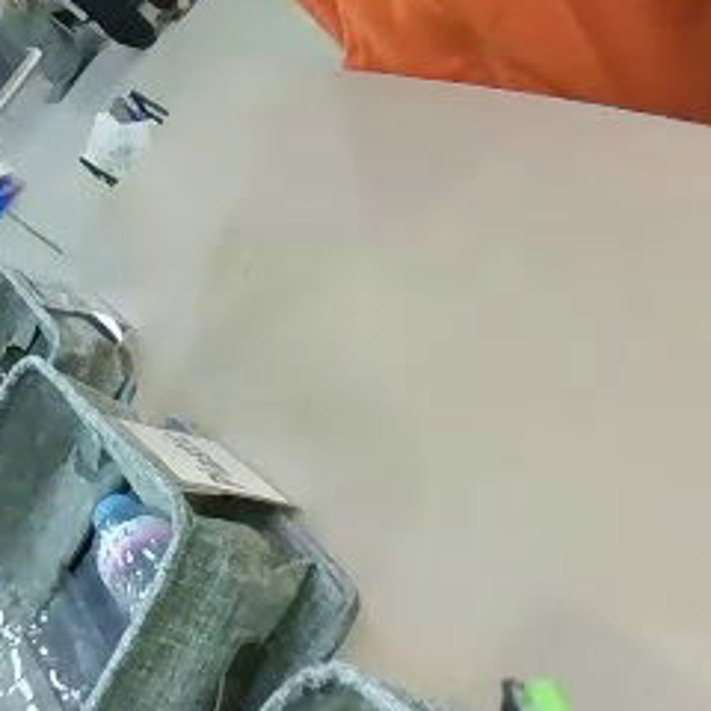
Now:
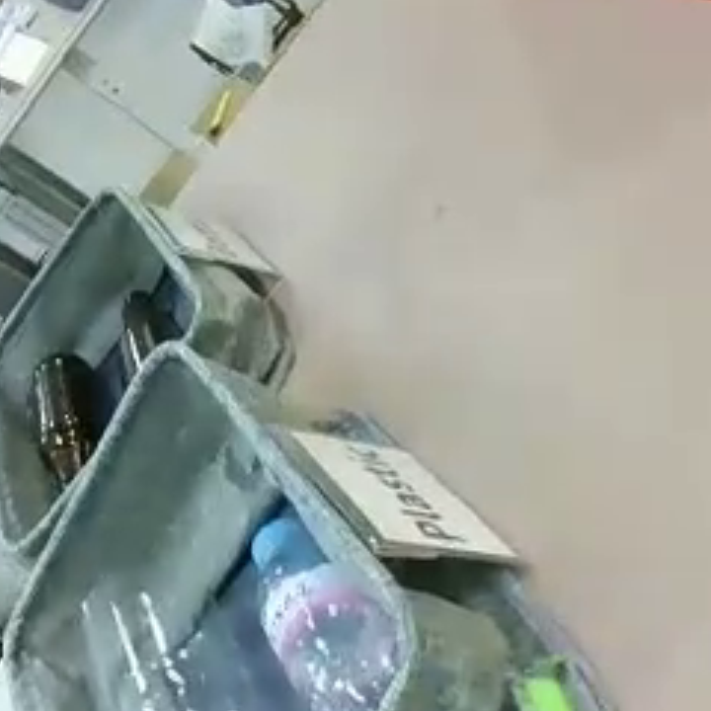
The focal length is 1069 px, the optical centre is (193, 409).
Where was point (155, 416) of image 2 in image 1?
[19, 420]
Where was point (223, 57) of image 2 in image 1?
[110, 170]
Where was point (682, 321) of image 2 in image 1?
[416, 322]
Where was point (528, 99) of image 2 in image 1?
[323, 173]
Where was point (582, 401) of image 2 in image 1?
[342, 388]
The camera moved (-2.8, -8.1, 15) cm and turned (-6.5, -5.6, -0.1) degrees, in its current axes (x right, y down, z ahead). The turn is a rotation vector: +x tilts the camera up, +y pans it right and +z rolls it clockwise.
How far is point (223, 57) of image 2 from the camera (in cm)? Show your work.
In image 1: (110, 170)
Lens distortion: too large to triangulate
Estimated depth ≈ 303.5 cm
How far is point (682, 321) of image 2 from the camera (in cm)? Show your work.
In image 1: (416, 322)
Lens distortion: too large to triangulate
Estimated depth ≈ 44.1 cm
